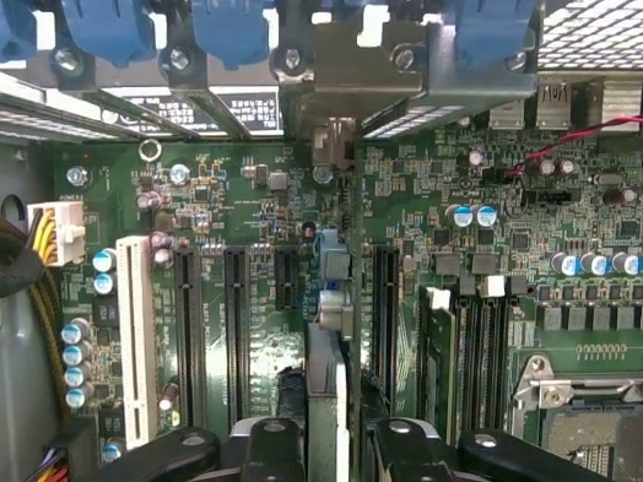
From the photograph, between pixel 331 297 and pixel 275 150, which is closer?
pixel 331 297

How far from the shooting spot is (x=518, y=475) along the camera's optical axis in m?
0.092

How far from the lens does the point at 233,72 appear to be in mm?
87

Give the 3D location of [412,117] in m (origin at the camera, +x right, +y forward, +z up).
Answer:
(0.023, 0.121, 0.031)

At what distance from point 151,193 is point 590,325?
192 mm

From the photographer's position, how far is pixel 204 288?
20.0 cm

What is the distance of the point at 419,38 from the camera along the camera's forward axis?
88mm

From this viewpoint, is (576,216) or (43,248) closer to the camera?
(43,248)

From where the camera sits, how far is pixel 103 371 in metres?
0.200

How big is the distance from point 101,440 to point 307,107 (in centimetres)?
17.2

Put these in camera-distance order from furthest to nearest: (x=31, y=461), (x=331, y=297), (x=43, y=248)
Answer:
1. (x=31, y=461)
2. (x=43, y=248)
3. (x=331, y=297)

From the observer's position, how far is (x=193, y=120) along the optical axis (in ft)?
0.511

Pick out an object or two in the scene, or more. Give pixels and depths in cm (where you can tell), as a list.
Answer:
- CPU socket (599, 412): 21.6 cm
- gpu (324, 364): 13.7 cm
- green motherboard (496, 242): 20.5 cm
- metal bracket (331, 141)

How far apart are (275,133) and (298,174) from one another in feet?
0.071

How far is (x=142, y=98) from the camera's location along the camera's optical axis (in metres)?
0.104

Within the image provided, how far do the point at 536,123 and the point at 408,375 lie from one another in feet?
0.374

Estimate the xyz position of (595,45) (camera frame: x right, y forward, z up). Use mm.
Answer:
(76, 135, 54)

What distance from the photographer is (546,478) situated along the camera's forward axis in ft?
0.292
